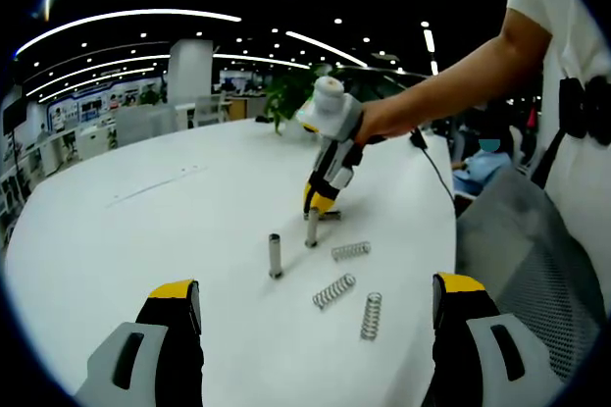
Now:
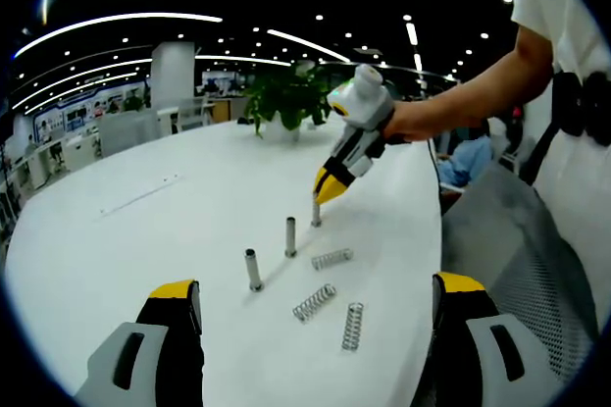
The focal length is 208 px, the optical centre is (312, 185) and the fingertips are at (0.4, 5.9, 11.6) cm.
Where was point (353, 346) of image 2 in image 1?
[372, 335]
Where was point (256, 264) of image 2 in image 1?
[279, 249]
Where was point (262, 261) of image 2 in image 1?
[284, 248]
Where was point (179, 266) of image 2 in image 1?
[189, 259]
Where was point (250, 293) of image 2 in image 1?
[269, 281]
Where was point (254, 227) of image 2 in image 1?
[268, 218]
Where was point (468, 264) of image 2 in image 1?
[480, 266]
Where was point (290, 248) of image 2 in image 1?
[311, 238]
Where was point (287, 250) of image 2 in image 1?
[308, 240]
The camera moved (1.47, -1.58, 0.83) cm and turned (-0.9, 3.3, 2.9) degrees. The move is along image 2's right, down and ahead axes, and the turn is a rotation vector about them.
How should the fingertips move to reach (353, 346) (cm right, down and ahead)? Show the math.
Match in image 1: (372, 335)
Lens distortion: too large to triangulate
Estimated depth ≈ 15.6 cm
Right of the camera ≈ 4.0 cm
Down from the camera ≈ 15.8 cm
Offset = (right, down, depth) - fingertips = (4.0, 15.8, 15.6) - (0.4, 5.9, 11.6) = (3.6, 9.9, 4.0) cm
Between the fingers? no
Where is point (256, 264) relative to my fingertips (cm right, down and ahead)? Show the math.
Match in image 1: (279, 249)
Lens distortion: too large to triangulate
Estimated depth ≈ 19.8 cm
Right of the camera ≈ -5.8 cm
Down from the camera ≈ 8.1 cm
Offset = (right, down, depth) - fingertips = (-5.8, 8.1, 19.8) - (0.4, 5.9, 11.6) = (-6.2, 2.2, 8.2) cm
Between the fingers? no
